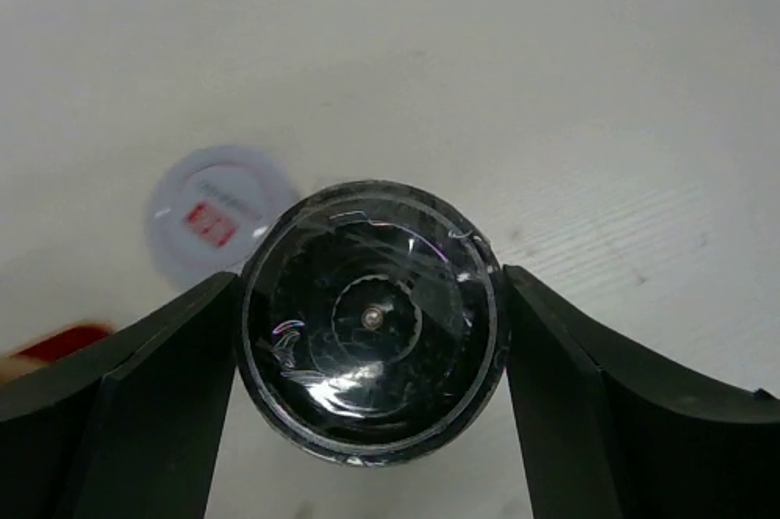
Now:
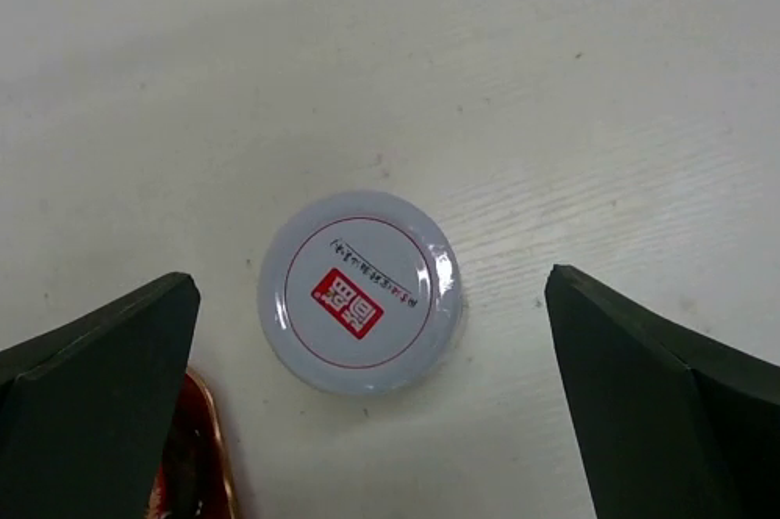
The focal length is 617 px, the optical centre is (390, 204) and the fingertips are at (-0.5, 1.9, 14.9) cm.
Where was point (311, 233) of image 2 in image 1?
[186, 177]
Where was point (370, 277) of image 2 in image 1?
[226, 205]
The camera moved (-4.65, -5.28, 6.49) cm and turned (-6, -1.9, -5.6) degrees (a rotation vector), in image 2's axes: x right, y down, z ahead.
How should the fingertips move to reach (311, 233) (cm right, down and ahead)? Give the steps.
Same point in image 1: (186, 177)
Lens distortion: small
Corrected for the turn = (186, 177) rotated by (6, 1.9, 5.6) degrees = (213, 94)
Disparity in y = 94 − 233 = -139 px
Pixels from centre = 94 − 204 = -110 px
Depth = (focal length × move down − pixels from centre × move ahead) ÷ disparity = (617 × (-5.28) − (-110) × 6.49) ÷ (-139) = (-3257.76 − (-713.9)) ÷ (-139) = -2543.86 ÷ (-139) = 18.3 cm
Right of the camera = (x − centre x) × depth ÷ focal length = (311 − 390) × 18.3 ÷ 617 = -2.3 cm
Down from the camera = (y − centre y) × depth ÷ focal length = (233 − 204) × 18.3 ÷ 617 = 0.9 cm
Offset = (right, down, depth) − fingertips = (-2.3, 0.9, 18.3) − (-0.5, 1.9, 14.9) = (-1.8, -1.0, 3.4) cm
Between the fingers? no
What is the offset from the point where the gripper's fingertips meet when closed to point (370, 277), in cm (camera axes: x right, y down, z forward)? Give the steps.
Same point in image 1: (226, 205)
Lens distortion: small
Corrected for the turn = (226, 205) rotated by (6, 1.9, 5.6) degrees = (251, 125)
Disparity in y = 125 − 277 = -152 px
Pixels from centre = 125 − 204 = -79 px
Depth = (focal length × move down − pixels from centre × move ahead) ÷ disparity = (617 × (-5.28) − (-79) × 6.49) ÷ (-152) = (-3257.76 − (-512.71)) ÷ (-152) = -2745.05 ÷ (-152) = 18.1 cm
Right of the camera = (x − centre x) × depth ÷ focal length = (370 − 390) × 18.1 ÷ 617 = -0.6 cm
Down from the camera = (y − centre y) × depth ÷ focal length = (277 − 204) × 18.1 ÷ 617 = 2.1 cm
Offset = (right, down, depth) − fingertips = (-0.6, 2.1, 18.1) − (-0.5, 1.9, 14.9) = (-0.1, 0.2, 3.2) cm
Between the fingers? no
